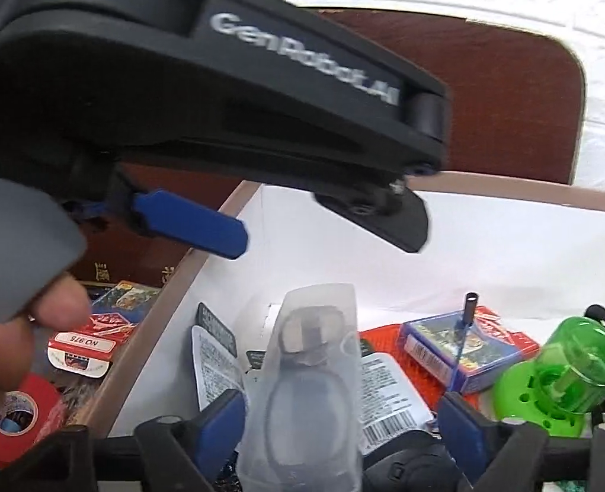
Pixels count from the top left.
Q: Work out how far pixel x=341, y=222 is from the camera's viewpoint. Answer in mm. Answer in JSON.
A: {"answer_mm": 300}
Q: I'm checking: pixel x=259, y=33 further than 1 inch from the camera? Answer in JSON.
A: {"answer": true}
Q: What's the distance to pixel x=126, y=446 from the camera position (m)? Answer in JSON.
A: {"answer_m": 0.079}
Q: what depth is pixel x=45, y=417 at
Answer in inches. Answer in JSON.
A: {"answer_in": 9.0}
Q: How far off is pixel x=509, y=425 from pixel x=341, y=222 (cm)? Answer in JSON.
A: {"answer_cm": 22.5}
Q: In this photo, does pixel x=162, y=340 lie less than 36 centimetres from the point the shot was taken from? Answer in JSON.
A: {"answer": true}
